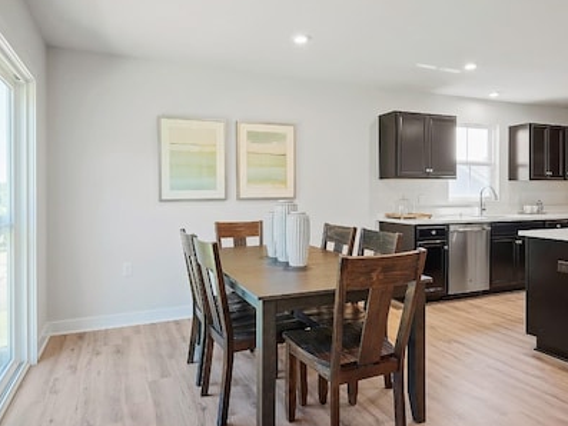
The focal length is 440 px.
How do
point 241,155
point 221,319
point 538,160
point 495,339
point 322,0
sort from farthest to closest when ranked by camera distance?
point 538,160
point 241,155
point 495,339
point 322,0
point 221,319

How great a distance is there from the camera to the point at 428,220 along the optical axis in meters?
4.86

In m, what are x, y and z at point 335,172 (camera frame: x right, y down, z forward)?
(0.59, -0.47, 5.04)

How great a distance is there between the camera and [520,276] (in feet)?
17.6

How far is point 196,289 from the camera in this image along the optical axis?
275 centimetres

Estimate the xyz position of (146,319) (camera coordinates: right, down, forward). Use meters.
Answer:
(-1.28, 0.99, 4.22)

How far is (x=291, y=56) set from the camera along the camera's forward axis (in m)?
4.03

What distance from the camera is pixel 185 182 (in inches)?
170

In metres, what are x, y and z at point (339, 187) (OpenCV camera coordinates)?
(0.64, -0.29, 5.07)

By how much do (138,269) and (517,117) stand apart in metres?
5.34

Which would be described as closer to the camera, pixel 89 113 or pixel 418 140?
pixel 89 113

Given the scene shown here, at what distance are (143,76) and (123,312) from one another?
7.19 feet

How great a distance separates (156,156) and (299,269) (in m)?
2.25

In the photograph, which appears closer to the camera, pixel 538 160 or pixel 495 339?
pixel 495 339

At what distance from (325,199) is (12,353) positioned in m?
3.20

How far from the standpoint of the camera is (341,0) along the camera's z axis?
9.33 ft

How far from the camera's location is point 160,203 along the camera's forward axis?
14.0ft

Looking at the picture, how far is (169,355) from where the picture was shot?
133 inches

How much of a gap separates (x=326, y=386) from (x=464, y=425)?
2.49ft

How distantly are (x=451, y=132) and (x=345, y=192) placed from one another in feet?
5.08

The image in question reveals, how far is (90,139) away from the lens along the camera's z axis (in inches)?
156

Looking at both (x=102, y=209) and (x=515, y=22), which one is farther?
(x=102, y=209)

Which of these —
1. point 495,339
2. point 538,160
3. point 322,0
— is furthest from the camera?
point 538,160
